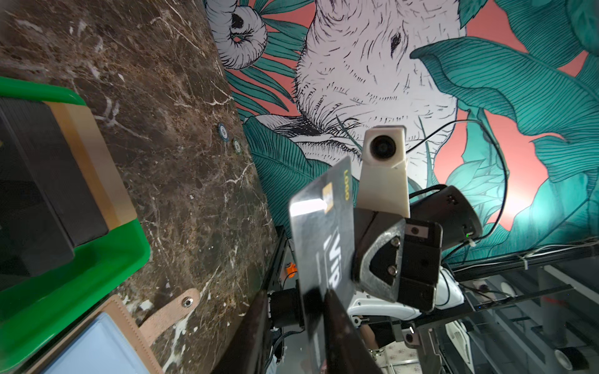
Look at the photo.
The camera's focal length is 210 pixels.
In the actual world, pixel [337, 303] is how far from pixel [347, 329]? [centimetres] around 1.2 cm
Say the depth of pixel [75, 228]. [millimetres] around 127 mm
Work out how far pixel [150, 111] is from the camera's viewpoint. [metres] around 0.273 m
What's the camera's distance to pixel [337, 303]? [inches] around 3.2 in
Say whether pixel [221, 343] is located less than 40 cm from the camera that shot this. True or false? true
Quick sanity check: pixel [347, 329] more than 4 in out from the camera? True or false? false
